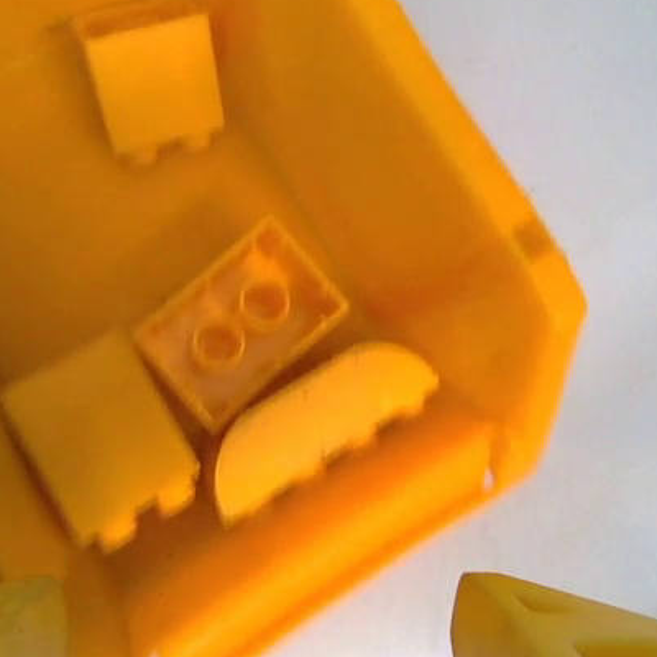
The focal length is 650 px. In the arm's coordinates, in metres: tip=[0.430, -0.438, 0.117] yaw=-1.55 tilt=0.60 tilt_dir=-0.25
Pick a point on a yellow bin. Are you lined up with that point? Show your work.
Yellow bin: pixel (421, 189)
Where the gripper would land if lowered vertically: (213, 548)
Offset right in the picture ~ 0.040 m
Offset up in the picture ~ 0.076 m
Picture right, in the arm's axes = (cos(yaw), sin(yaw)) = (cos(-1.55), sin(-1.55)) = (0.021, -1.000)
Picture up, in the arm's axes = (-sin(yaw), cos(yaw)) = (1.000, 0.021)
Move = offset right * picture right + offset up * picture up = 0.040 * (0.021, -1.000) + 0.076 * (1.000, 0.021) = (0.077, -0.038) m
New position = tip + move = (0.430, -0.438) + (0.077, -0.038) = (0.507, -0.476) m
Length of the move = sqrt(0.077**2 + (-0.038)**2) = 0.086 m
Lined up (within 0.02 m)? 0.086 >= 0.02, so no
